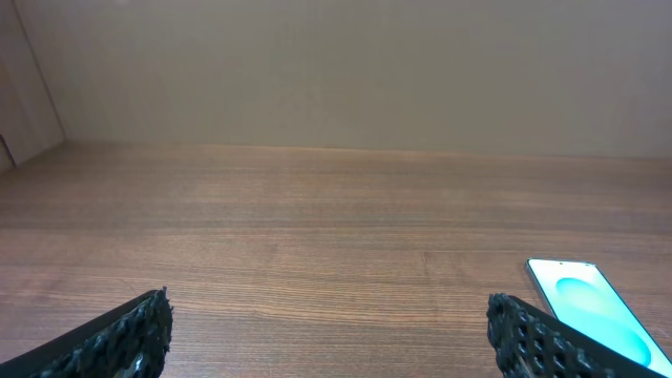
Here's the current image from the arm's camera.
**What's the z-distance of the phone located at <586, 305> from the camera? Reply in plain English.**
31.0 cm or so.

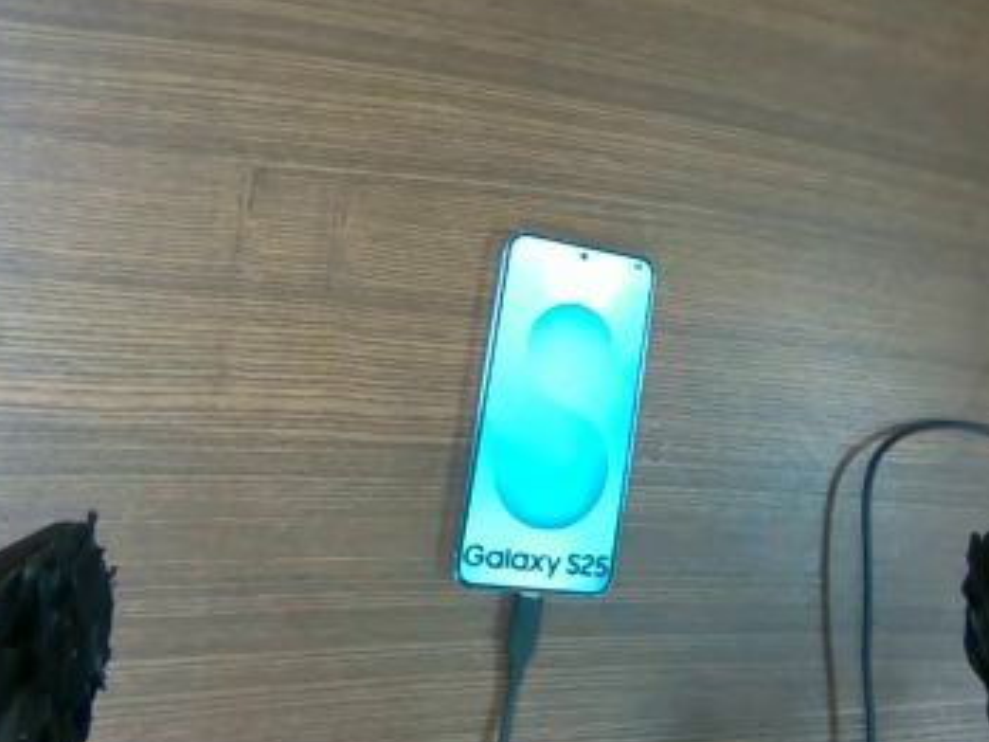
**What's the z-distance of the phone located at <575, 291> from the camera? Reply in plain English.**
39.7 cm or so.

